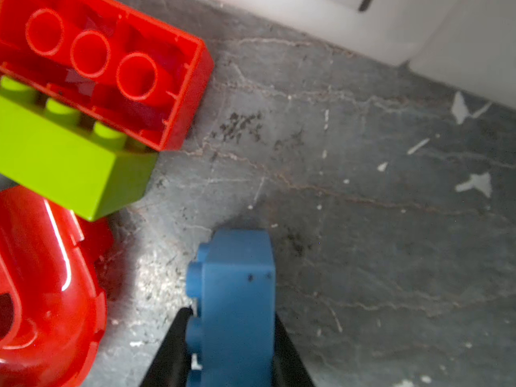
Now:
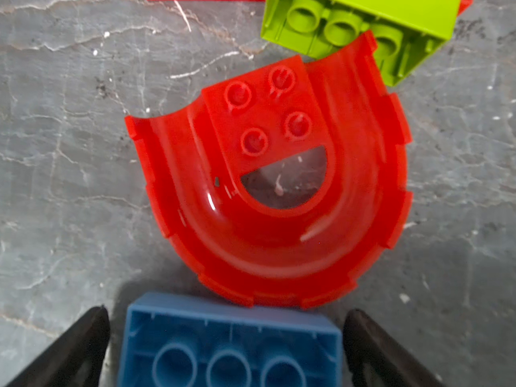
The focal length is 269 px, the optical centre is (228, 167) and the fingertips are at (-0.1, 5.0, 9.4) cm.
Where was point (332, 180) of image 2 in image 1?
[20, 323]
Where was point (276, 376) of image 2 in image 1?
out of view
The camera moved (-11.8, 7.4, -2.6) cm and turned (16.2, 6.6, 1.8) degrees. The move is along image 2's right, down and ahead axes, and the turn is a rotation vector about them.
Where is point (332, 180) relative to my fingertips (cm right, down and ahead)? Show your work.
Match in image 1: (20, 323)
Lens distortion: small
Without the rotation = (20, 323) rotated by (-16.2, -6.6, -1.8) degrees = (-97, 492)
Shift in x = -97 - 332 = -429 px
Pixels from centre = -97 - 228 = -325 px
Depth = (focal length * move right - pixels from centre * move ahead) / shift = (269 * (-11.8) - (-325) * (-2.6)) / (-429) = (-3174.2 - 845) / (-429) = -4019.2 / (-429) = 9.4 cm
Right of the camera = (x - centre x) * depth / focal length = (332 - 228) * 9.4 / 269 = 3.6 cm
Down from the camera = (y - centre y) * depth / focal length = (180 - 167) * 9.4 / 269 = 0.5 cm
From the fingertips = (right, down, depth) - fingertips = (3.6, 0.5, 9.4) - (-0.1, 5.0, 9.4) = (3.7, -4.5, 0.0) cm
Between the fingers? no
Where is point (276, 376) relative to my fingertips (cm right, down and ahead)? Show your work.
Match in image 1: out of view, so can't triangulate
Depth: about 7.8 cm
Right of the camera: about 1.4 cm
Down from the camera: about 5.7 cm
From the fingertips = (right, down, depth) - fingertips = (1.4, 5.7, 7.8) - (-0.1, 5.0, 9.4) = (1.5, 0.7, -1.6) cm
Between the fingers? yes
